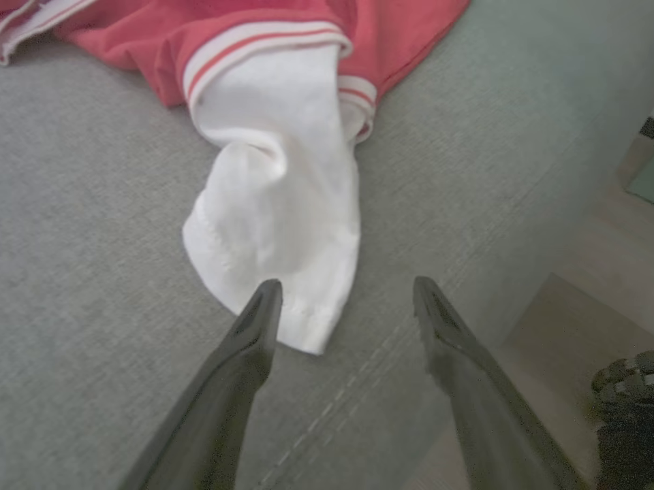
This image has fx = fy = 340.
> Guess how far pixel (135, 259) is from the lens. I need it in centimetres. Leave out the unit.
12.4
> dist pixel (410, 77) to pixel (293, 176), in centimetres? Leave out the unit.
13.0
> Range to pixel (293, 176), in centimetres? Leave out the unit.
11.4
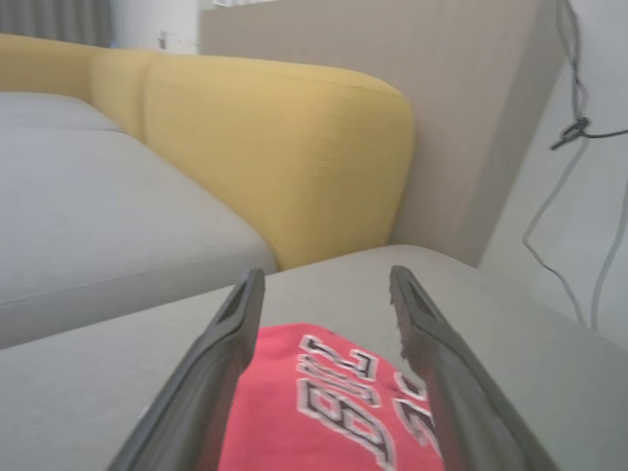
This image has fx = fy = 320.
> Guess how far pixel (619, 361) is from the lens. I need it in centimetres. Leave out the unit.
41.1
> dist pixel (619, 361) to pixel (87, 255), in centimetres? Leave out the unit.
76.5
> Range to pixel (29, 437), in centimetres? Leave out the unit.
22.5
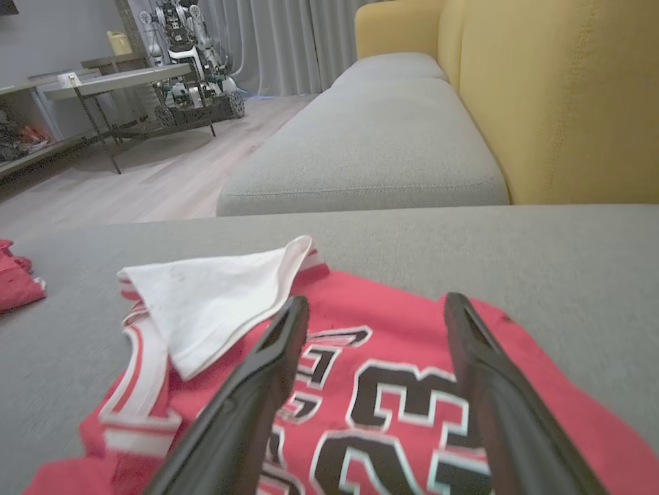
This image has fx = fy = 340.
> Guess how far pixel (327, 158) is from the lens. I need it in centimetres. Leave out the unit.
63.4
> dist pixel (325, 383) to pixel (296, 473), in centimetres? Leave out the unit.
4.6
> Range to pixel (507, 240), in centimetres? Leave out the unit.
30.4
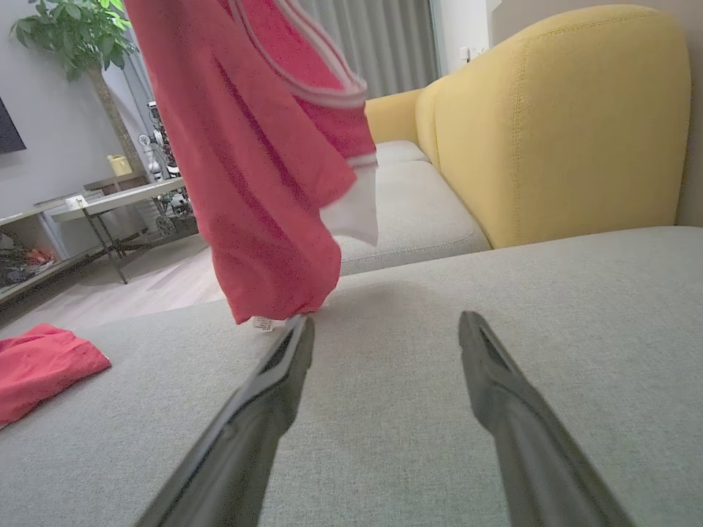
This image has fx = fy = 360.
> Guess how far pixel (412, 495) is from the lens. I need it in centimetres. Leave out the unit.
21.6
> dist pixel (577, 20) to pixel (412, 495), in centimetres? Leave out the unit.
62.0
> Range to pixel (534, 87), in centimetres? Leave out the unit.
50.9
